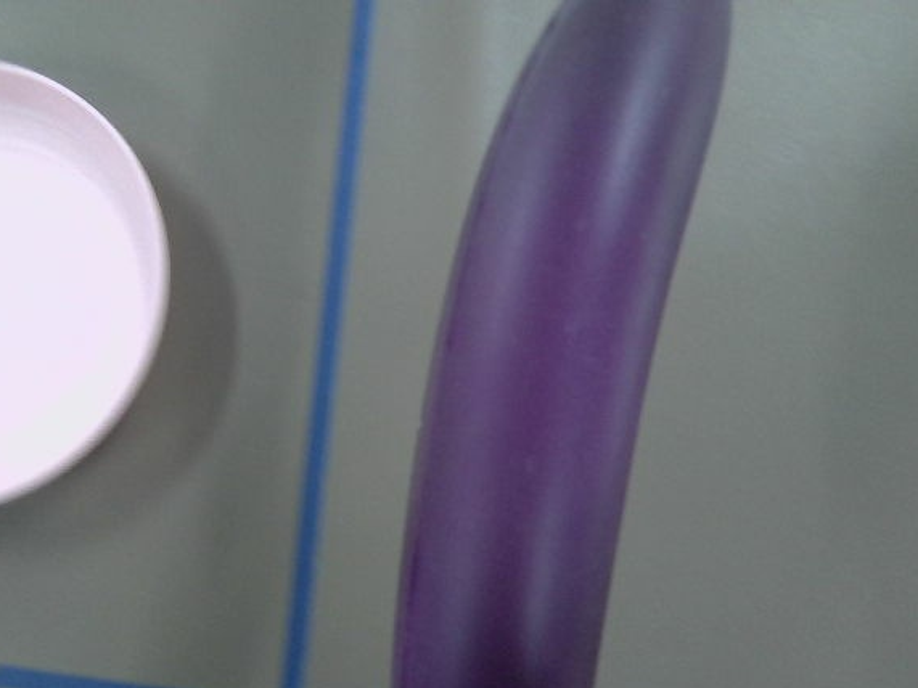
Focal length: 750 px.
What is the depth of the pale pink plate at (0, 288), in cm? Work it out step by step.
Physical size ≈ 18.5 cm
Opposite edges: (36, 74), (36, 487)
Size in the image = 487 − 74 = 413 px
Depth = focal length × physical size ÷ size in the image = 750 × 18.5 ÷ 413 = 33.6 cm
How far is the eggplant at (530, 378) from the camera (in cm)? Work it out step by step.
Physical size ≈ 2.5 cm
Opposite edges: (434, 360), (642, 401)
Size in the image = √((642 − 434)² + (401 − 360)²) = 212 px
Depth = focal length × physical size ÷ size in the image = 750 × 2.5 ÷ 212 = 8.8 cm
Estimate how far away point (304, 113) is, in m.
0.361
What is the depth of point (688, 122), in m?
0.089
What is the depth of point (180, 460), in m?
0.341
